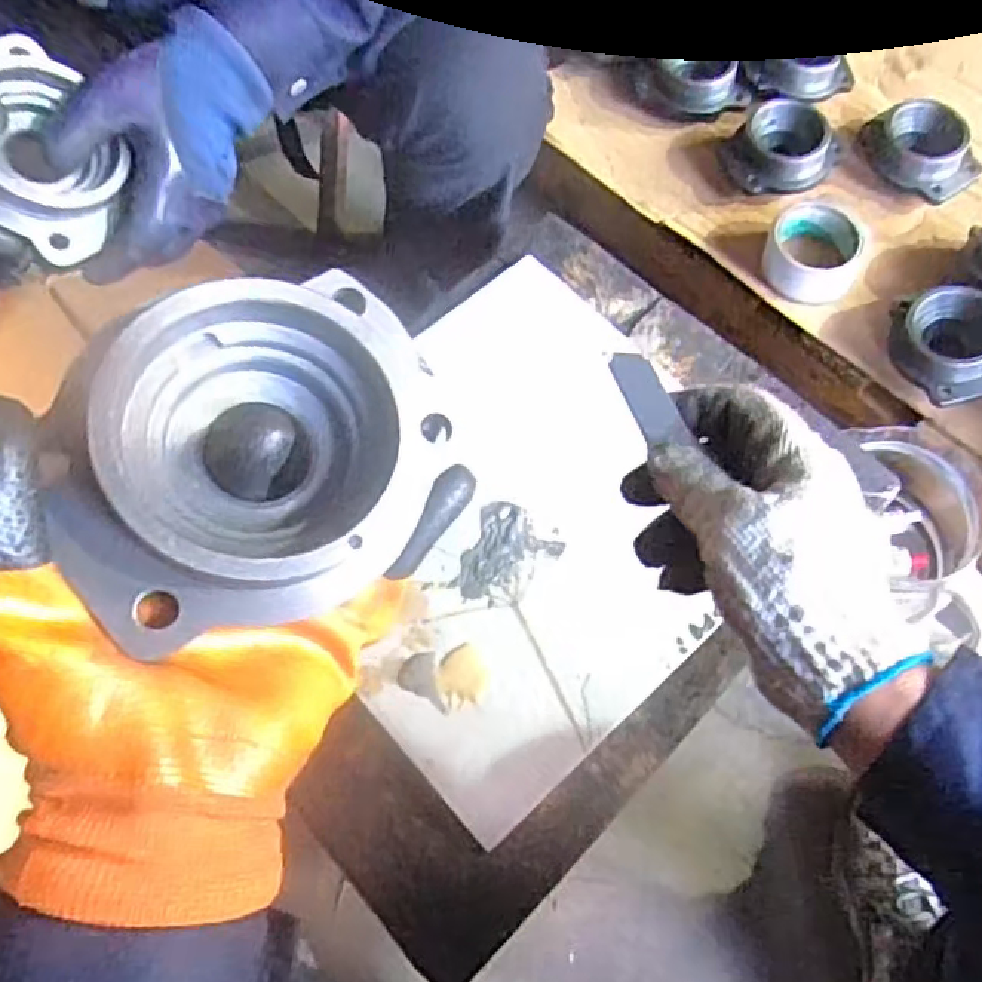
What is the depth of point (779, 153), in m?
0.845
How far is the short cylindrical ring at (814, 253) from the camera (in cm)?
83.8
